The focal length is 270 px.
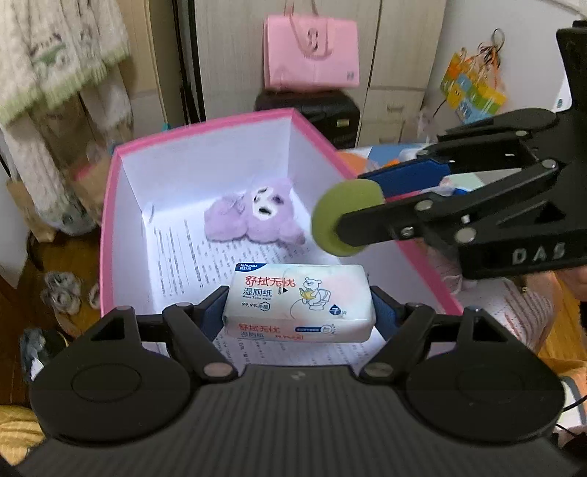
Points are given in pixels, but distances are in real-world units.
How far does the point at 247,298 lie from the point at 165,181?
0.711 ft

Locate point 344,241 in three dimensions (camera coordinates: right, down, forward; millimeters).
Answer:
(26, 8, 143)

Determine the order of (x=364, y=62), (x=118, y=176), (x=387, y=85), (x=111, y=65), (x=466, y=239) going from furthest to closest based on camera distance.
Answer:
(x=387, y=85) > (x=364, y=62) > (x=111, y=65) > (x=118, y=176) > (x=466, y=239)

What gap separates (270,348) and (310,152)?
197 millimetres

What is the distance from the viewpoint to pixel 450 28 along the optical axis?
0.832 meters

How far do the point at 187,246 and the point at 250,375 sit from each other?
10.07 inches

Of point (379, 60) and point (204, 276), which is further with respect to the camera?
point (379, 60)

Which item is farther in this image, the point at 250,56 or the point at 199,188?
the point at 250,56

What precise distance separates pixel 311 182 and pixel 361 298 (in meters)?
0.189

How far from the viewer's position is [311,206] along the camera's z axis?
31.6 centimetres

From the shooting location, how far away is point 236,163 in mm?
311

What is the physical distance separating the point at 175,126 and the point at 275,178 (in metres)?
0.994

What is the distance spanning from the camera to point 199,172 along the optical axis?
0.980ft

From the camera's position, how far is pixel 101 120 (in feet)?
2.614

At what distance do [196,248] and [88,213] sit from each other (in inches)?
34.14

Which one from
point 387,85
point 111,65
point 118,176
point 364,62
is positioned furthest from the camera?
point 387,85

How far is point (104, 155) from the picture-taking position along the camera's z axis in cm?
74.7

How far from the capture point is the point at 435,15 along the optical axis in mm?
810

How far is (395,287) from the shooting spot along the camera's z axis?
20.4 cm

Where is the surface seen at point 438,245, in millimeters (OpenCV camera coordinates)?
(54, 7, 95)

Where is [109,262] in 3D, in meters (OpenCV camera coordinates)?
(-0.130, 0.025, 0.158)

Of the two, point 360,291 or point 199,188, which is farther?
point 199,188

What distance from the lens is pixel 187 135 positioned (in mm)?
259
